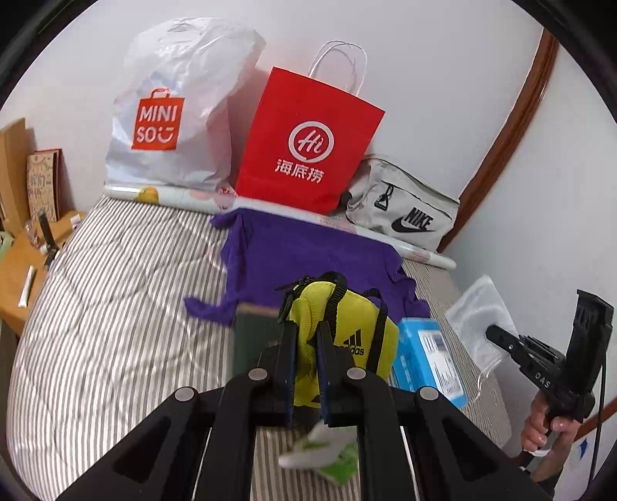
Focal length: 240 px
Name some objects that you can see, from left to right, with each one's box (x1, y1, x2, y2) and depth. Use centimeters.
white tube: [104, 184, 456, 270], 37.1 cm
purple shirt: [184, 209, 430, 325], 37.6 cm
red paper bag: [236, 67, 384, 214], 39.0 cm
white nike bag: [346, 155, 459, 252], 50.2 cm
blue box: [393, 318, 467, 408], 27.9 cm

